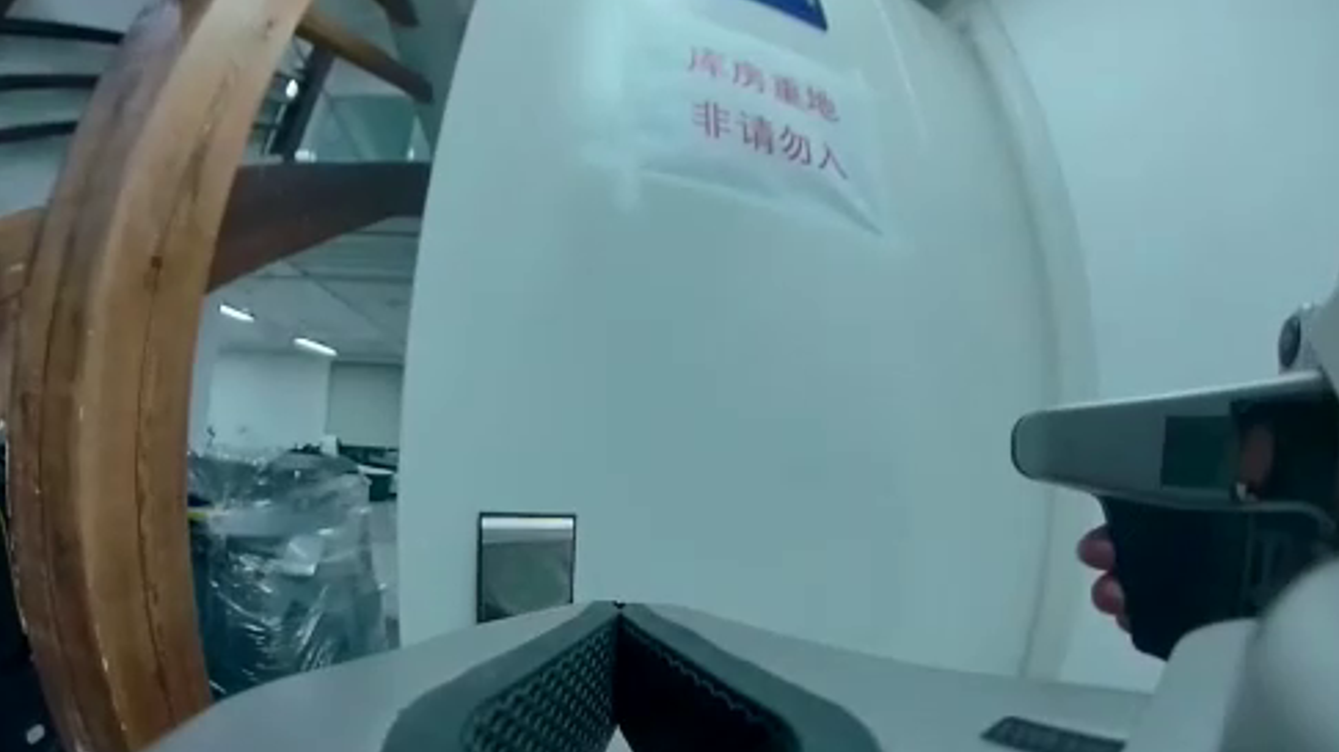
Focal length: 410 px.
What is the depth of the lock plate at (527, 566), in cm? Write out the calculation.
Real size: about 6.5 cm
Edges: (478, 567), (574, 567)
Size in pixels = 574 - 478 = 96 px
Distance from the camera = focal length * real size / size in pixels = 410 * 6.5 / 96 = 27.8 cm
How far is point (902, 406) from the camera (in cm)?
37.1
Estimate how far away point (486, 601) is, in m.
0.255
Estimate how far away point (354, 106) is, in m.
2.053
